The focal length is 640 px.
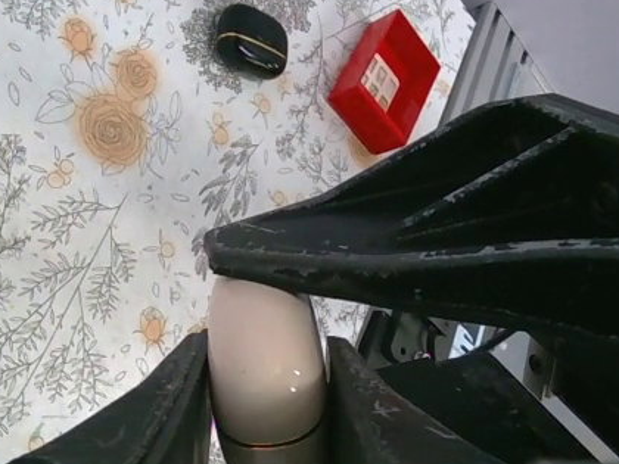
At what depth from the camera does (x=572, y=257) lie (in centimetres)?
10.1

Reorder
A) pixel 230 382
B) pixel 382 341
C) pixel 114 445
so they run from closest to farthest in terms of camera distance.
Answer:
1. pixel 114 445
2. pixel 230 382
3. pixel 382 341

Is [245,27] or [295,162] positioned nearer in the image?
[245,27]

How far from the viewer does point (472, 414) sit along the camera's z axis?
0.157 m

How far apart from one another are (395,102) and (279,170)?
14.1 cm

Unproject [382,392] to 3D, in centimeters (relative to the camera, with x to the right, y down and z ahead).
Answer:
(1.2, 2.6, 10.3)

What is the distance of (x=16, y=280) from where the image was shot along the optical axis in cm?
31.9

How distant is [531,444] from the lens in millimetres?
149

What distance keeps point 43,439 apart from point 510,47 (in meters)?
0.610

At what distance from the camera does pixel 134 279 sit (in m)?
0.365

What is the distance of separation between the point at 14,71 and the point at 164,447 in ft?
1.031

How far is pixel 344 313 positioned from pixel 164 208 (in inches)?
6.46

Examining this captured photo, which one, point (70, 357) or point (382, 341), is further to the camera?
point (382, 341)

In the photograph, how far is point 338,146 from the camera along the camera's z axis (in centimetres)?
49.8

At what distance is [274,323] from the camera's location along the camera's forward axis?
0.121 meters

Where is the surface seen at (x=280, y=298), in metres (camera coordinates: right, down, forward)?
(-0.006, 0.013, 0.127)

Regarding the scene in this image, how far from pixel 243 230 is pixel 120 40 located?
11.44 inches

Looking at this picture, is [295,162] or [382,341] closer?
[295,162]

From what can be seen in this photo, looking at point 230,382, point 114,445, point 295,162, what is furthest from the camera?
point 295,162

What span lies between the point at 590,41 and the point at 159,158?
519 mm

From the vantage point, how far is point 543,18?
0.693 meters

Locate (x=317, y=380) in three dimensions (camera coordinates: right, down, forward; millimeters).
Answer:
(1, 28, 117)

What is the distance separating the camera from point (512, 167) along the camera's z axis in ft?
0.426
